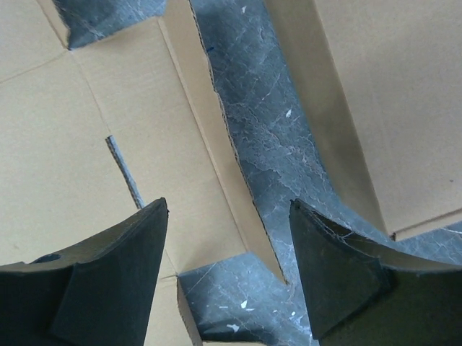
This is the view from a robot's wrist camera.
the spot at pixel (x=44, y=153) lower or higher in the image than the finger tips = higher
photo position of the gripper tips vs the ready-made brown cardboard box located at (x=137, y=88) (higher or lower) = lower
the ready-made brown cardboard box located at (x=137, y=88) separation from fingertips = 10.7 centimeters
